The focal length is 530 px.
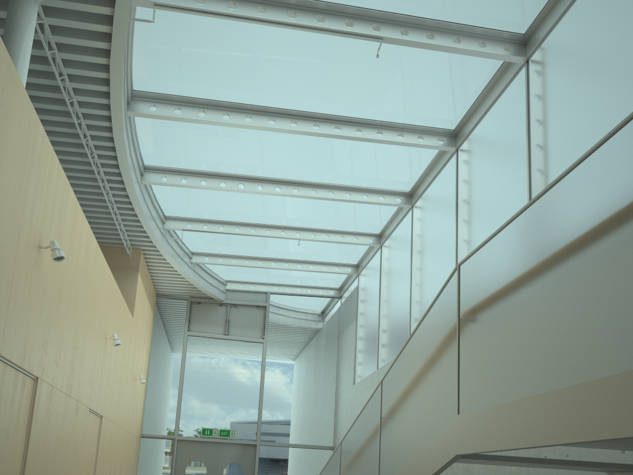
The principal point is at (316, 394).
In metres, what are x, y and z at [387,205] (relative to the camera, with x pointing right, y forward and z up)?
(1.22, 9.08, 3.28)

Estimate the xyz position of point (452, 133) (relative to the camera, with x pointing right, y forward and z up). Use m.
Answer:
(1.93, 7.45, 3.71)

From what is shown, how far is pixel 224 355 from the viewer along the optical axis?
43.5 ft

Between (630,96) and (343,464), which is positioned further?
(343,464)

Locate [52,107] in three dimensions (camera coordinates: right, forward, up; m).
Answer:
(-3.07, 6.10, 3.34)

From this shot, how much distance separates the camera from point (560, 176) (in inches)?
96.1

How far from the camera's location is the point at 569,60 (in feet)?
16.6

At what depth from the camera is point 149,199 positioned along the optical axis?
8912mm

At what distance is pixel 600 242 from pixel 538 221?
509 millimetres

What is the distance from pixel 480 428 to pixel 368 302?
8.75 m

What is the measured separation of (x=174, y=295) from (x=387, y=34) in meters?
8.94

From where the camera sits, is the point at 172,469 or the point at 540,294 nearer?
the point at 540,294

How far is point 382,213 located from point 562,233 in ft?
26.0

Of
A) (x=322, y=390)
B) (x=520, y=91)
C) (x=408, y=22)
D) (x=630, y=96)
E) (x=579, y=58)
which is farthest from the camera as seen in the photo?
(x=322, y=390)

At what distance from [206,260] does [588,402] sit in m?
11.1

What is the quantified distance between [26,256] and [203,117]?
353cm

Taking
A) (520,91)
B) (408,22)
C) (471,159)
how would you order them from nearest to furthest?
1. (408,22)
2. (520,91)
3. (471,159)

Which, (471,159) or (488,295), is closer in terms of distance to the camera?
(488,295)

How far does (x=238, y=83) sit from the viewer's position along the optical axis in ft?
21.1

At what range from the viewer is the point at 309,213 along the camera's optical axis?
32.3 feet

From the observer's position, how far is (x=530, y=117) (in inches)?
223

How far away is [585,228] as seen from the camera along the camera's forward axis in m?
2.26

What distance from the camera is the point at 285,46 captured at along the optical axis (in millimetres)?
5868
